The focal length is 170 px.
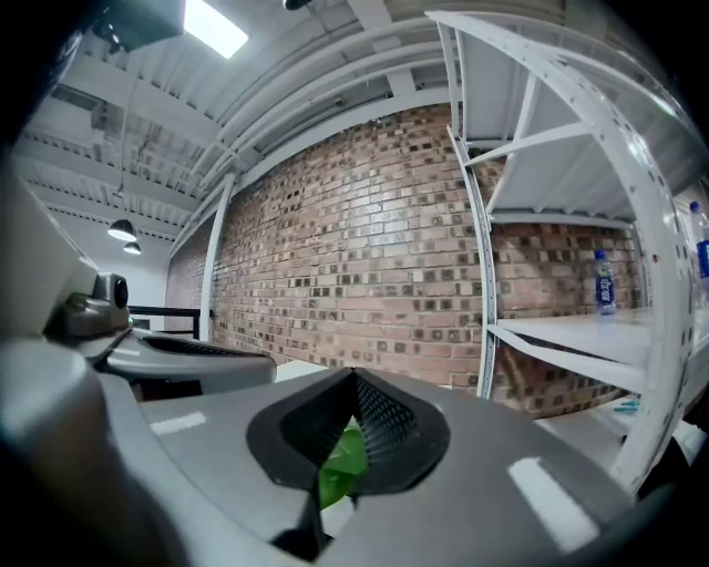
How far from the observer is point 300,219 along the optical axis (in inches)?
40.72

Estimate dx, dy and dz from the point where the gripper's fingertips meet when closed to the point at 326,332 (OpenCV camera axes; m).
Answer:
(-0.146, 0.205, 0.731)

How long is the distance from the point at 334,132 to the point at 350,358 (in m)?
1.58

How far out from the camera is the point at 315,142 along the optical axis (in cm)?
112.2

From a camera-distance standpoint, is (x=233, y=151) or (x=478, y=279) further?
(x=233, y=151)

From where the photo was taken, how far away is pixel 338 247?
0.87 m

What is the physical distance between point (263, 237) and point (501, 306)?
1.54 m

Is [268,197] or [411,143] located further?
[268,197]

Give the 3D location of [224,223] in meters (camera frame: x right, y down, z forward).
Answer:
(-1.631, -0.745, 1.697)

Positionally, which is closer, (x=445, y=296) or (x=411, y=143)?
(x=445, y=296)

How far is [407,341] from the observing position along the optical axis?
2.165 ft

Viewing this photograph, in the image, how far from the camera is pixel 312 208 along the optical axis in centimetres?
99.9

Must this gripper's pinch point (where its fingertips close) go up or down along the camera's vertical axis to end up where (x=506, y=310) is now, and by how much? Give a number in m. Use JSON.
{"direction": "down", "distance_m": 0.053}

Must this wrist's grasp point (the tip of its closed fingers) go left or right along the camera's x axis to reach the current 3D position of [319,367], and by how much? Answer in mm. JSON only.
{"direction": "left", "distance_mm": 183}

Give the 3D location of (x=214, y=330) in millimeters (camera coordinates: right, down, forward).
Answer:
(-1570, 529, 1494)

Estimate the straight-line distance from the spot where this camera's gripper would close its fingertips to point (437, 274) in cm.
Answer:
64.1

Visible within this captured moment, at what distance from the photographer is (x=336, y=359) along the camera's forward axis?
2.606 ft

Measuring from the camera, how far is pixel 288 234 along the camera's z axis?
3.506 feet

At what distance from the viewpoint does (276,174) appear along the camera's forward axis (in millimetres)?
1296

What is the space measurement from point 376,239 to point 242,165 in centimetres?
209.6

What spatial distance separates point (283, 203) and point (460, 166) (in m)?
1.19

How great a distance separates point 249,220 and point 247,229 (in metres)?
0.09

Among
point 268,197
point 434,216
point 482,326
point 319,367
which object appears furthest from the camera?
point 268,197

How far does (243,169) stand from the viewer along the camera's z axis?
165.0 cm

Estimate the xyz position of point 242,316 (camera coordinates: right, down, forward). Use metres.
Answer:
(-0.948, 0.277, 1.225)

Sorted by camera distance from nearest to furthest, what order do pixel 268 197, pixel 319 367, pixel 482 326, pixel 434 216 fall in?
pixel 482 326, pixel 434 216, pixel 319 367, pixel 268 197

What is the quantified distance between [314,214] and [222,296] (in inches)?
52.59
